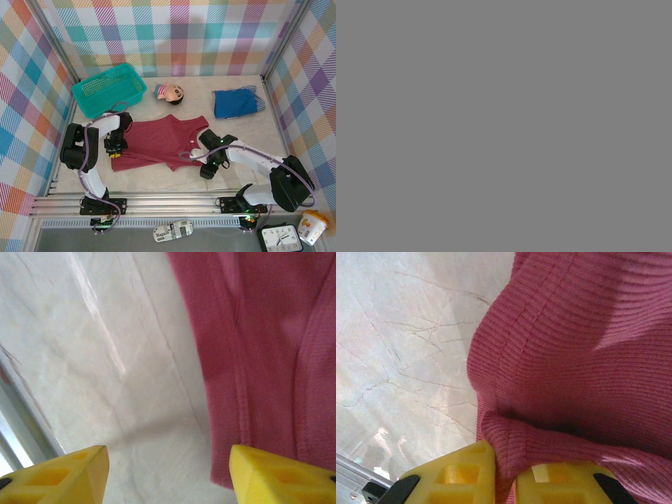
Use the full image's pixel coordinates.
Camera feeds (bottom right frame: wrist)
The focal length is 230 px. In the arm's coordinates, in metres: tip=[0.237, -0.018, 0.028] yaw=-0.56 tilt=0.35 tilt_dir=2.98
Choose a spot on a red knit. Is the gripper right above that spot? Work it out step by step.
Red knit: pixel (506, 471)
Going straight down, the gripper lands at: (516, 420)
Gap right in the image ≈ 0.007 m (measured in the arm's xy plane; from this camera angle, the point appears left of the landing spot)
Gap up in the image ≈ 0.016 m (measured in the arm's xy plane; from this camera angle, the point appears below the landing spot)
Image right, in the arm's axes = (cos(yaw), sin(yaw)) = (cos(-0.56), sin(-0.56)) = (0.847, -0.531)
Image up, in the arm's axes = (-sin(yaw), cos(yaw)) = (0.531, 0.847)
Move = gap right * image right + gap up * image up = 0.007 * (0.847, -0.531) + 0.016 * (0.531, 0.847) = (0.014, 0.010) m
Goal = tip + move = (0.237, -0.018) + (0.014, 0.010) = (0.251, -0.008) m
Distance to move = sqrt(0.014^2 + 0.010^2) = 0.017 m
Lined up (within 0.02 m)? 0.017 < 0.02, so yes
